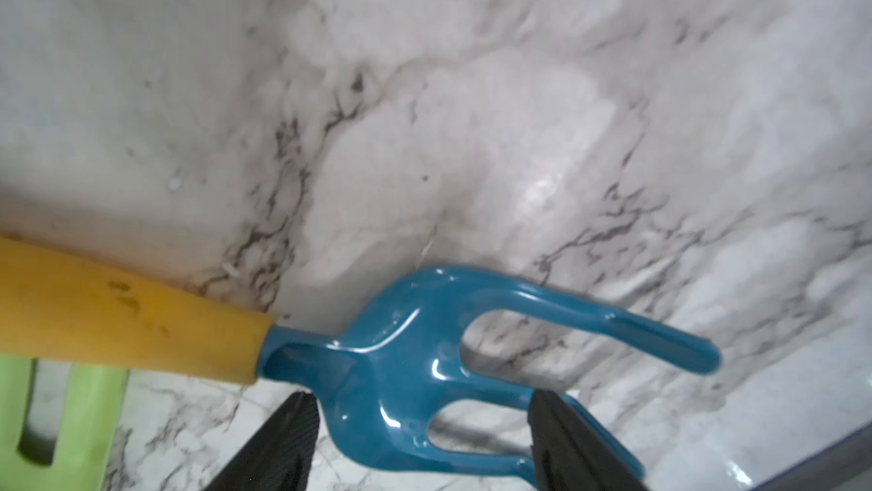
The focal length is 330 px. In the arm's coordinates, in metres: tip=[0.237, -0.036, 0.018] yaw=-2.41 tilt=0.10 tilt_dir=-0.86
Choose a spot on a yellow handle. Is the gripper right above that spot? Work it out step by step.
Yellow handle: at (35, 302)
Spot straight below the gripper: (414, 392)
Error right in the picture ≈ -0.091 m
Error up in the picture ≈ 0.038 m
Picture right, in the arm's axes = (cos(yaw), sin(yaw)) = (cos(-2.41), sin(-2.41)) = (-0.744, -0.668)
Picture up, in the arm's axes = (-sin(yaw), cos(yaw)) = (0.668, -0.744)
Move = error right · picture right + error up · picture up = -0.091 · (-0.744, -0.668) + 0.038 · (0.668, -0.744) = (0.093, 0.033) m
Target = tip + move = (0.237, -0.036) + (0.093, 0.033) = (0.330, -0.003) m
Length of the move = √(0.093² + 0.033²) = 0.099 m
Lined up (within 0.02 m)? 0.099 ≥ 0.02, so no
